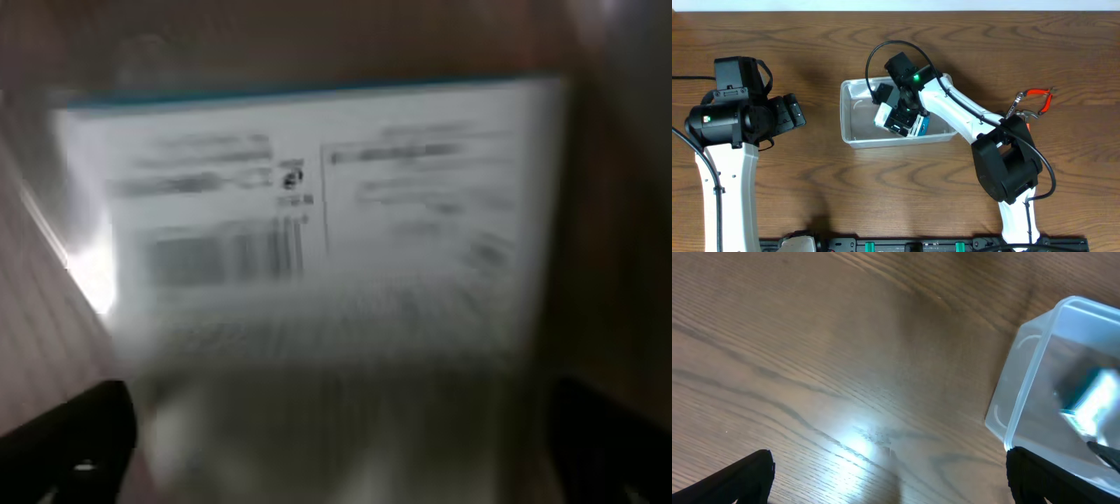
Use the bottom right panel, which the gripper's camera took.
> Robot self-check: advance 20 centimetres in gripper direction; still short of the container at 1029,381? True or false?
false
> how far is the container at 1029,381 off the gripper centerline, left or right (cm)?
right by 14.0 centimetres
